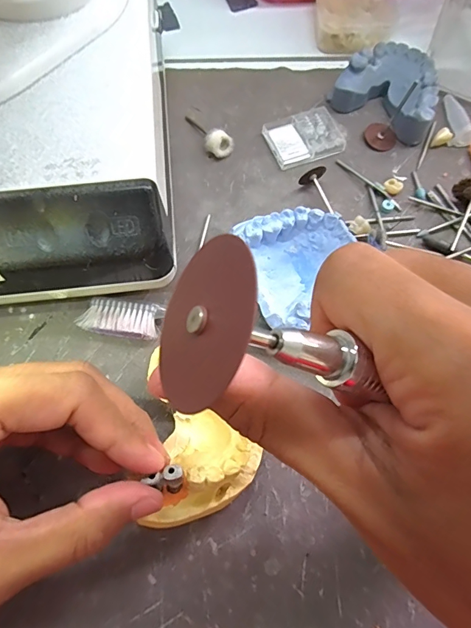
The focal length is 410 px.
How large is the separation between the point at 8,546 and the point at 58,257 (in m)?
0.110

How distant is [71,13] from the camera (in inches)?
7.90

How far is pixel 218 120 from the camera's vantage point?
0.275 m

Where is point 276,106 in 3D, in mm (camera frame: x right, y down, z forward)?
(28, -141, 280)

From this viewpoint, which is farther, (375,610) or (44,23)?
(44,23)

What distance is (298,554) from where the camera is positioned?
0.596 ft

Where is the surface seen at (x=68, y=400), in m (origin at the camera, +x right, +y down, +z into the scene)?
(-0.056, 0.029, 0.138)

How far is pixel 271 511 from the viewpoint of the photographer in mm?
188

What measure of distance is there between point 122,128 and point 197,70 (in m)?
0.142

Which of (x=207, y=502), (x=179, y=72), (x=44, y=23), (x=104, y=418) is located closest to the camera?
(x=104, y=418)

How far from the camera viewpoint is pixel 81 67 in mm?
201

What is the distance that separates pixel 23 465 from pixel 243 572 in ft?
0.367

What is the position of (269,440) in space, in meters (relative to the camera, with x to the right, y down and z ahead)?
(0.008, 0.031, 0.102)

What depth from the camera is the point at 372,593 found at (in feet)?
0.576

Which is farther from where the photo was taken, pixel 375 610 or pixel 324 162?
pixel 324 162

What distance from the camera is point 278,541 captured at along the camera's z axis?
0.601 ft

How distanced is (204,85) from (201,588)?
299 millimetres

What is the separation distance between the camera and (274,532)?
0.185 m

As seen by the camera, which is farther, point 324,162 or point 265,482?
point 324,162

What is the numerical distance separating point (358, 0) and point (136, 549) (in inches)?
15.00

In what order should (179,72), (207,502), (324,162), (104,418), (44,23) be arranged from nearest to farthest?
(104,418) → (207,502) → (44,23) → (324,162) → (179,72)

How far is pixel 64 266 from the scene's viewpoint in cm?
18.3
